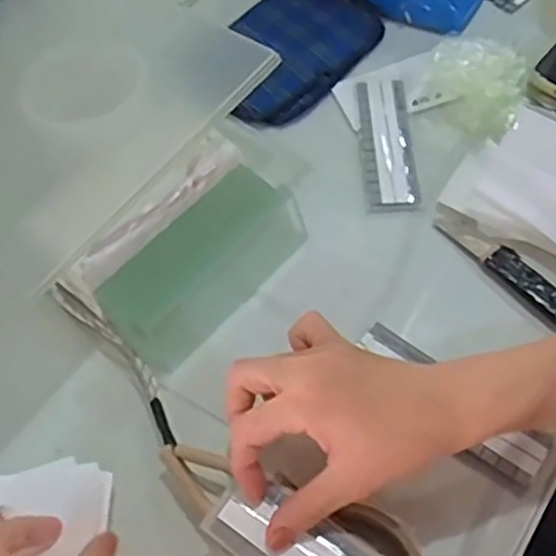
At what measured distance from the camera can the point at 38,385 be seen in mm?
512

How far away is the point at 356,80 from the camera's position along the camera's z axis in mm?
616

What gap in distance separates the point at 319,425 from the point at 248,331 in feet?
0.46

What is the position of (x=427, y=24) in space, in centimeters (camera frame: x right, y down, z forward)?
(13.5, -22.9, 65.1)

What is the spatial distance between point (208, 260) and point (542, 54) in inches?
14.93

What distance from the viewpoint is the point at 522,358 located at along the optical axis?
402 millimetres

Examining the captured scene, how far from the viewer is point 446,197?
0.55 meters

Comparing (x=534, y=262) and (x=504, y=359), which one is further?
(x=534, y=262)

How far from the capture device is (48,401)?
501 mm

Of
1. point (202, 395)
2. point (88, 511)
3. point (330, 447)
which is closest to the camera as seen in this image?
point (330, 447)

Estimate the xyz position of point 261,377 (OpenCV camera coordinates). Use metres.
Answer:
(-0.009, 0.054, 0.412)

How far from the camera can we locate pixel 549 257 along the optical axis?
517 millimetres

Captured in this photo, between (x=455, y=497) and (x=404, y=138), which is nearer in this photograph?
(x=455, y=497)

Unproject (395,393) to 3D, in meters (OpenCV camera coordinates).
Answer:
(0.060, 0.059, 0.382)

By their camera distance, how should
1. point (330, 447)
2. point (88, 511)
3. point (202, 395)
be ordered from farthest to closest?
point (202, 395)
point (88, 511)
point (330, 447)

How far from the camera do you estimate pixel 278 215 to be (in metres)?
0.53

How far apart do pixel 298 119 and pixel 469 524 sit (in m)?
0.33

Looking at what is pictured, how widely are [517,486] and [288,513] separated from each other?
145 millimetres

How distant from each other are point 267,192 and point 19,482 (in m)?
0.24

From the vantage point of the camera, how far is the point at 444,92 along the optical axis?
60.3 centimetres

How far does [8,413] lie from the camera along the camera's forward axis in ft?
1.64

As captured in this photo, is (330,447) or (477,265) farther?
(477,265)

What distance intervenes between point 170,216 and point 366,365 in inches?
6.85
